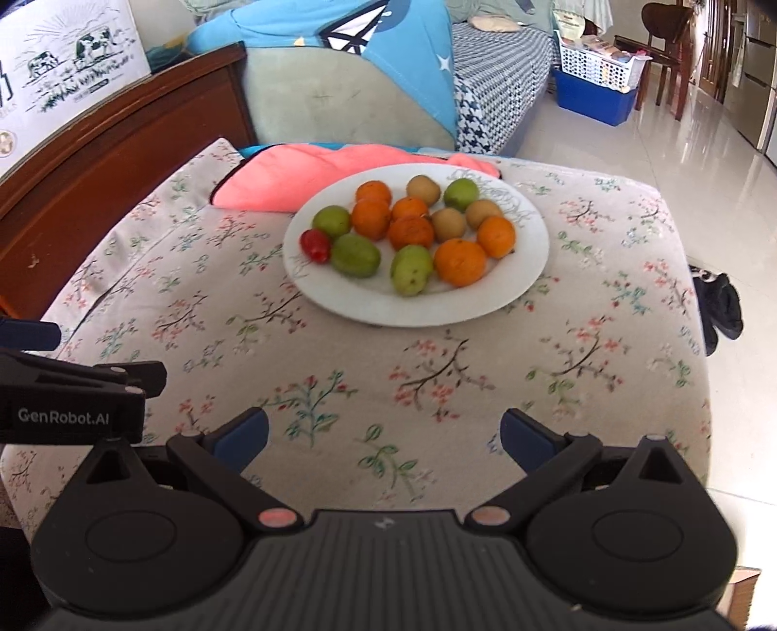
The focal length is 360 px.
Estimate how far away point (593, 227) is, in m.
0.278
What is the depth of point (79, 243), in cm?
29.7
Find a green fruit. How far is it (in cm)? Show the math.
Position in the image: (354, 255)
Endpoints: (331, 250), (380, 261)
Apparent size = sqrt((380 - 331)^2 + (261 - 250)^2) = 50 px
Actual size ≈ 3.5 cm
Depth = focal length * actual size / apparent size = 360 * 3.5 / 50 = 25.2 cm
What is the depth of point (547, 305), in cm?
22.7
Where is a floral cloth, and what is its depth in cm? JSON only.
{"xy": [384, 417], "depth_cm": 19.0}
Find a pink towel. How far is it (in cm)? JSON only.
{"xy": [276, 180], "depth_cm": 33.8}
